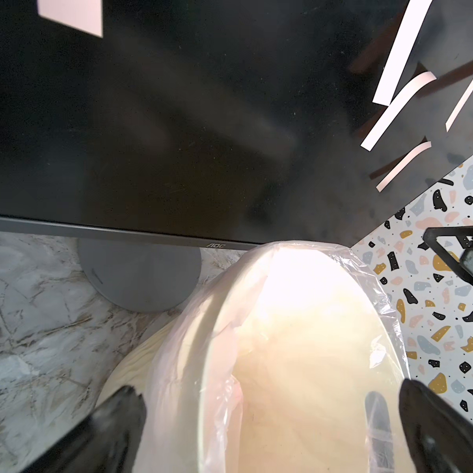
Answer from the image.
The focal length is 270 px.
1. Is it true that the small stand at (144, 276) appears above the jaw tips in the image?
Yes.
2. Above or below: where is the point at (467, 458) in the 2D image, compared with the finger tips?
The point at (467, 458) appears below the finger tips in the 2D image.
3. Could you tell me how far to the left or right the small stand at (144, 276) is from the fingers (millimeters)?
207 millimeters left or so.
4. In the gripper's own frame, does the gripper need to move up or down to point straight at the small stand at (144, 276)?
It's down.
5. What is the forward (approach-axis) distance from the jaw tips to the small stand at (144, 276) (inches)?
Roughly 11.7 inches.
